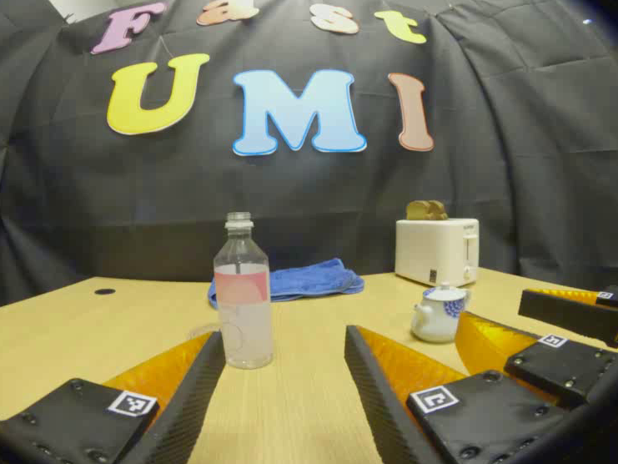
From the camera's viewpoint, the closer of point 437,389 and point 265,244 is point 437,389.
From the camera's viewpoint, the closer of point 261,416 and point 469,68 is point 261,416.
From the camera's viewpoint, the closer of point 288,377 and point 371,148 is point 288,377.
Relative to the camera, point 158,242 sits at a depth of sixty-six centimetres.
